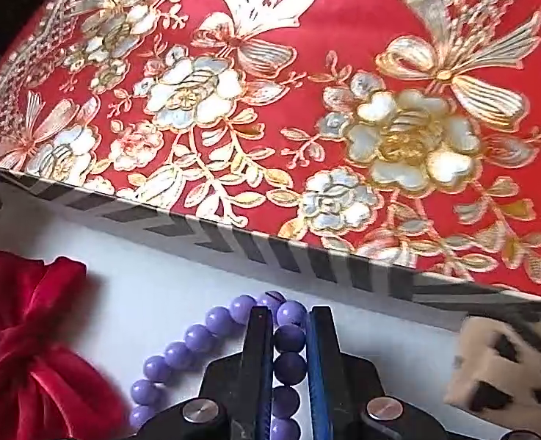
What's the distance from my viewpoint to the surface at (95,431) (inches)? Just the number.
5.1
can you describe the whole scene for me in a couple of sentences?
a black gripper is at a string of round purple beads on a pale surface. behind it is a red surface covered in gold and white floral designs, with a grey and black striped edge. there's some gathered red velvety fabric on the left and a beige thing with dark spots on the right.
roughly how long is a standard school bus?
about 10 to 14 metres
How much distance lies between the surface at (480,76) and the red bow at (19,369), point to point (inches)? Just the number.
8.4
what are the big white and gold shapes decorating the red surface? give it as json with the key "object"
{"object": "flowers"}
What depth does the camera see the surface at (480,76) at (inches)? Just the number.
6.6
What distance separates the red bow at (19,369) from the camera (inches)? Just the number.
5.5
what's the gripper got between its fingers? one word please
beads
